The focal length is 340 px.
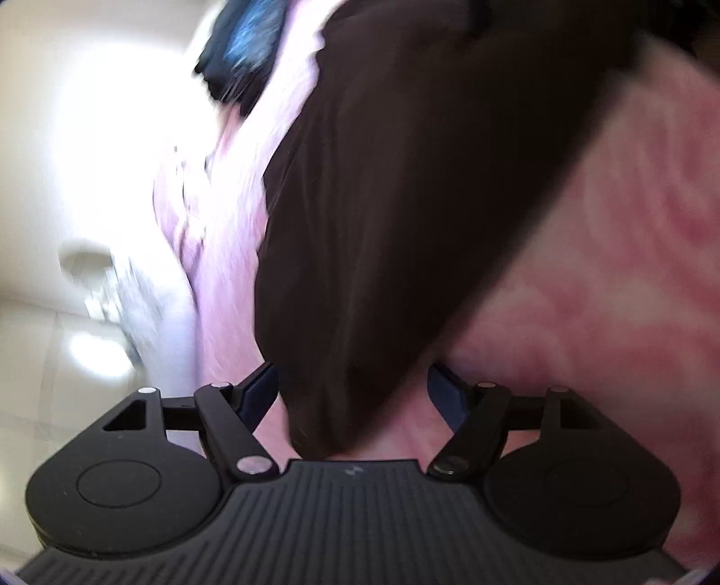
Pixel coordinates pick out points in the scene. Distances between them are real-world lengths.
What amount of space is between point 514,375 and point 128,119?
150.5 centimetres

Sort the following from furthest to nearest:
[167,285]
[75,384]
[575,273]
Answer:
[75,384] → [167,285] → [575,273]

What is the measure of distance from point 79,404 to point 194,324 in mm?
1653

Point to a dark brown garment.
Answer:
(405, 203)

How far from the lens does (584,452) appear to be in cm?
5.4

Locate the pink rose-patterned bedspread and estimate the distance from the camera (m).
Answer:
(607,270), 0.091 m

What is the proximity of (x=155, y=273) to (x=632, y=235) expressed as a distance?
3.510ft

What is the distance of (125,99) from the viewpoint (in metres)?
0.936

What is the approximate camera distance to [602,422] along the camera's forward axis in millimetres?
67

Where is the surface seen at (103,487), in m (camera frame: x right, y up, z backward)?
(-0.050, -0.038, -0.043)

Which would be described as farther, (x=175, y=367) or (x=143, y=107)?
(x=143, y=107)

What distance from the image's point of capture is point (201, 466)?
0.057 meters

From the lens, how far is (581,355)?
9.8 centimetres

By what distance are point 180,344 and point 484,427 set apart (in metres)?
0.834

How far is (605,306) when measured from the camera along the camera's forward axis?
0.092 metres

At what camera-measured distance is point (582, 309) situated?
99 mm

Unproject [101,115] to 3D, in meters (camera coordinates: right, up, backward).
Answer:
(-1.059, 0.742, -0.936)

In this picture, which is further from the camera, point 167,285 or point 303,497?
point 167,285

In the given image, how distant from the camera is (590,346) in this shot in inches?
3.76
